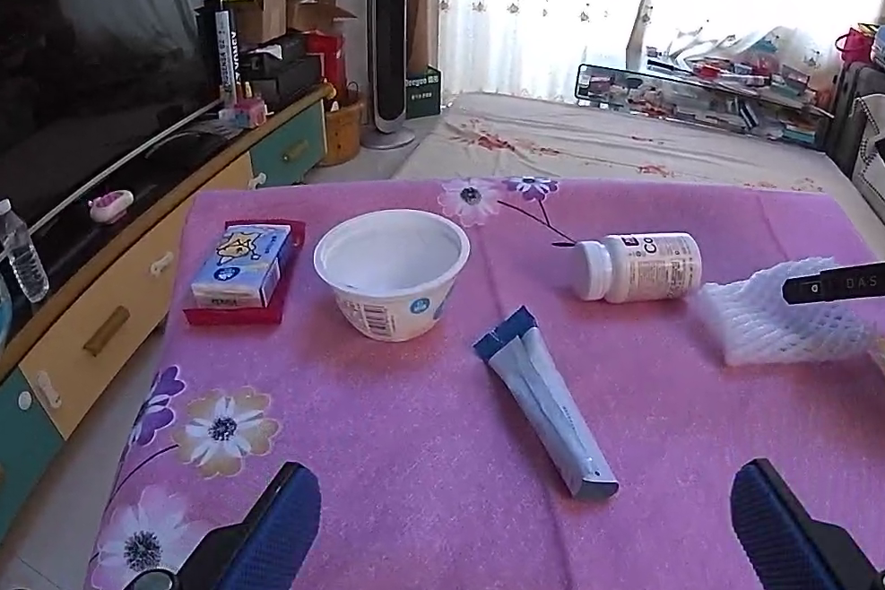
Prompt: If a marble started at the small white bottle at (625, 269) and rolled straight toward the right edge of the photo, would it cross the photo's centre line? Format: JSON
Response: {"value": "no"}

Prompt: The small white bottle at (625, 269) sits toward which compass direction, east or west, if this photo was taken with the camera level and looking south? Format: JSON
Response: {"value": "west"}

